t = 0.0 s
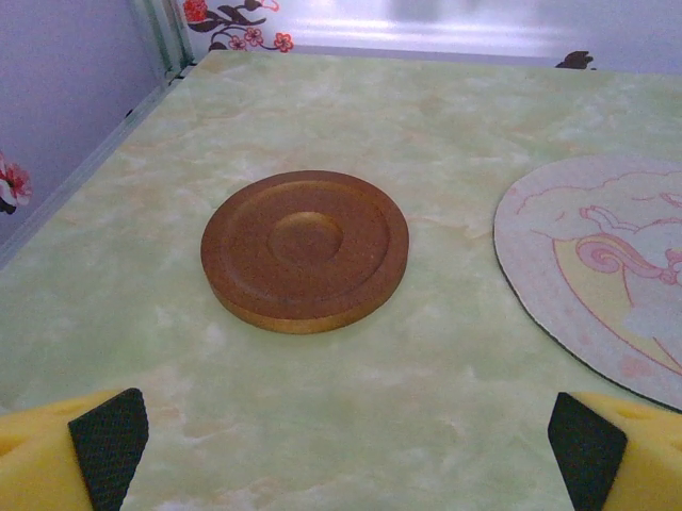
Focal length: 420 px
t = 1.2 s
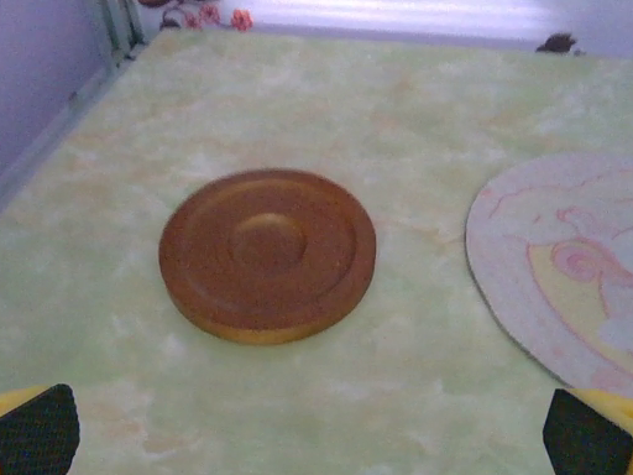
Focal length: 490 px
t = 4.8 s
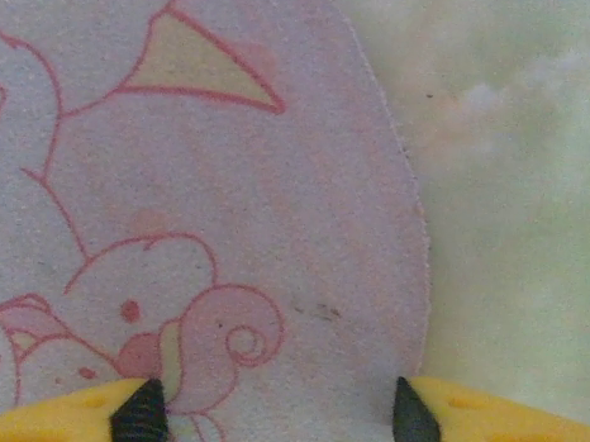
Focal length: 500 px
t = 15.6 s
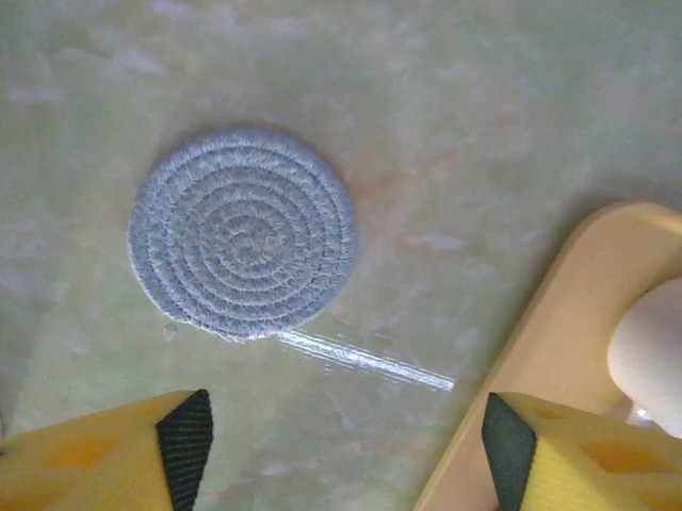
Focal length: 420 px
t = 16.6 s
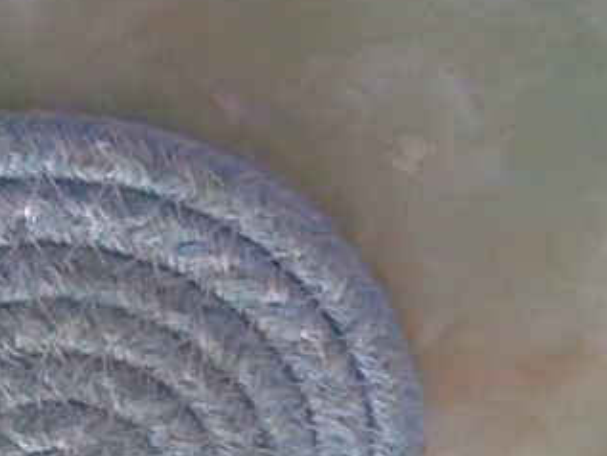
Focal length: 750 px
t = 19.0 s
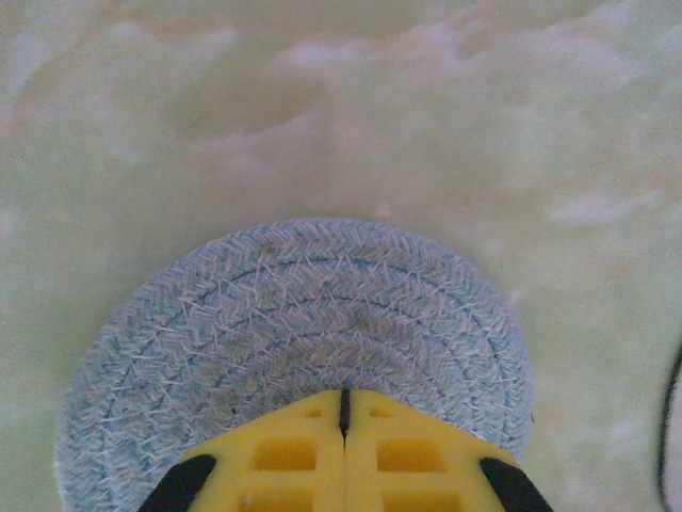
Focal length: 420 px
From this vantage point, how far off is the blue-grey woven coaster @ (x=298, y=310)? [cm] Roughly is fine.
~9 cm
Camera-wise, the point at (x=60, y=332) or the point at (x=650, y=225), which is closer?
The point at (x=60, y=332)
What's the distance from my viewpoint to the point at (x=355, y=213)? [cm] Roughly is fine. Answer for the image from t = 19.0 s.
~9 cm
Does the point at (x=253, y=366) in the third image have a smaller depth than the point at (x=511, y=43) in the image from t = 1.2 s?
Yes
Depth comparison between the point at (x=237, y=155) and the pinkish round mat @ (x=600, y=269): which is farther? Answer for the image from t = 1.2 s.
The point at (x=237, y=155)
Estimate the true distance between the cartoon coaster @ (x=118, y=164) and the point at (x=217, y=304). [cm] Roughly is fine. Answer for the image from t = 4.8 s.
~3 cm
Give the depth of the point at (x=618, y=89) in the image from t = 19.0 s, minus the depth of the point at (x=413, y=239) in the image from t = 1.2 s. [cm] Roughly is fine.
-17 cm
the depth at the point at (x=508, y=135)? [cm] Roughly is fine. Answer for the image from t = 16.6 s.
~11 cm
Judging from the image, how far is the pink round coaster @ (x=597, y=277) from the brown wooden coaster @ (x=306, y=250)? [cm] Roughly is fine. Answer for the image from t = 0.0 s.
~15 cm
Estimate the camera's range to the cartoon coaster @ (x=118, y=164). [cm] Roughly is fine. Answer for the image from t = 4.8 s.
~8 cm
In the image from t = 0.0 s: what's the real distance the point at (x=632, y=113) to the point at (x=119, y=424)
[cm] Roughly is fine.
~38 cm
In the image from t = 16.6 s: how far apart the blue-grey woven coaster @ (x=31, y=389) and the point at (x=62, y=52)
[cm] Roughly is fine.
~5 cm
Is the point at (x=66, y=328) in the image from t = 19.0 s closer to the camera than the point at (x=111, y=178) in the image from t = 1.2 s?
Yes
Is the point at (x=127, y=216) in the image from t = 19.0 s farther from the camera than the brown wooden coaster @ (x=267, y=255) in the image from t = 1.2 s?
No
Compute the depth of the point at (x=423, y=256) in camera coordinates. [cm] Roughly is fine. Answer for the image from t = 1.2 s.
~25 cm
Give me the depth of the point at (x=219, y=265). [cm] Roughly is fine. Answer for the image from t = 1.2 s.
~24 cm
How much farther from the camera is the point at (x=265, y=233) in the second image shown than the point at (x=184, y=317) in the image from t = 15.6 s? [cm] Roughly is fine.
4 cm
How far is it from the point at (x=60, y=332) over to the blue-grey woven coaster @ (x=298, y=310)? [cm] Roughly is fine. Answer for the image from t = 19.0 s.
~5 cm
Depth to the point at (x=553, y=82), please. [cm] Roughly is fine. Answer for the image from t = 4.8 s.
~8 cm
